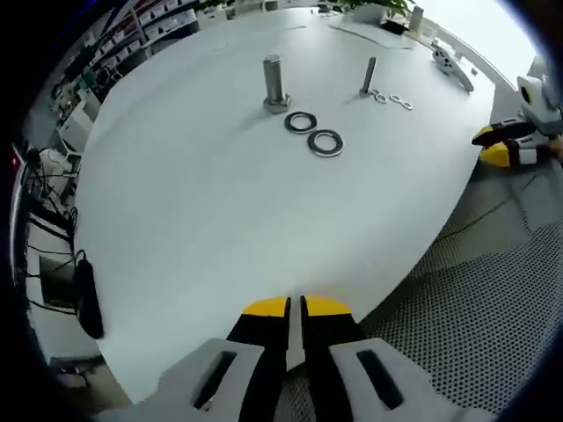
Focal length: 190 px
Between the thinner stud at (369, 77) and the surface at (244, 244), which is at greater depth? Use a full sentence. Comparing the thinner stud at (369, 77) with the surface at (244, 244), the object at greater depth is the thinner stud at (369, 77).
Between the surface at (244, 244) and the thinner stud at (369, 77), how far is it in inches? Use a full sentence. As the crow flies, the thinner stud at (369, 77) to the surface at (244, 244) is 9.6 inches.
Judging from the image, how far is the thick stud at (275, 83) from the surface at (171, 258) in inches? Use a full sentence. The real-world distance between the thick stud at (275, 83) and the surface at (171, 258) is approximately 8.0 inches.
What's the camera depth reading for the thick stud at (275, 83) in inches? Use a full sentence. The photo places the thick stud at (275, 83) at a depth of 6.3 inches.
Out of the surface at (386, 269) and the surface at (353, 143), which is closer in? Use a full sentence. Weighing the surface at (386, 269) against the surface at (353, 143) for camera distance, the nearer is the surface at (386, 269).
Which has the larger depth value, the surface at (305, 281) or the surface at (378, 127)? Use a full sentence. Seen from the camera, of the surface at (305, 281) and the surface at (378, 127) the further one is the surface at (378, 127).
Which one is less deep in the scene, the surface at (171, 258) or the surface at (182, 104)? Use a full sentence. Between the surface at (182, 104) and the surface at (171, 258), the nearer to the camera turns out to be the surface at (171, 258).
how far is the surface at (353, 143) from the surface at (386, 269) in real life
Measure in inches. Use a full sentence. The Euclidean distance from the surface at (386, 269) to the surface at (353, 143) measures 5.0 inches.
